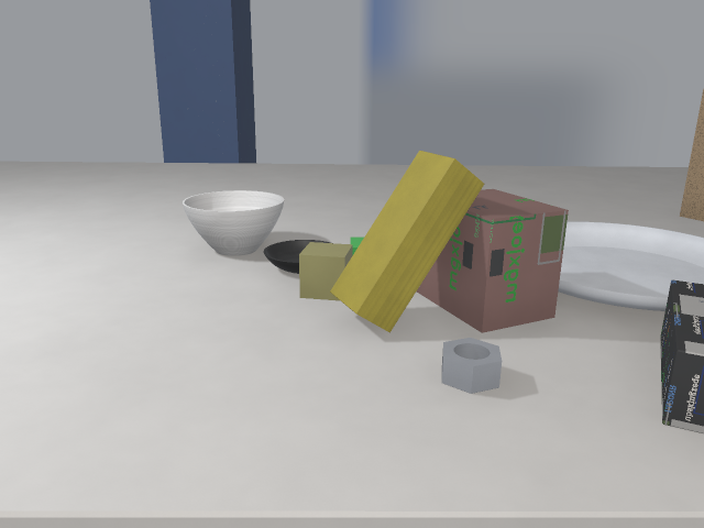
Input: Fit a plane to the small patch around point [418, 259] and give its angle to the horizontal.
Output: Roughly 90°
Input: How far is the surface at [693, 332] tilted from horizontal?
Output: Roughly 0°
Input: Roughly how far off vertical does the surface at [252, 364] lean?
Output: Roughly 90°
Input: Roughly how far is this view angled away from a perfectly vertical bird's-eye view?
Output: Roughly 72°
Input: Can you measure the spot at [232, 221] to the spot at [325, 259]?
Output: Roughly 14.5 centimetres
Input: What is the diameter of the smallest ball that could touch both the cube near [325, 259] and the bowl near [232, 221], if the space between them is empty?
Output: Roughly 8.9 centimetres
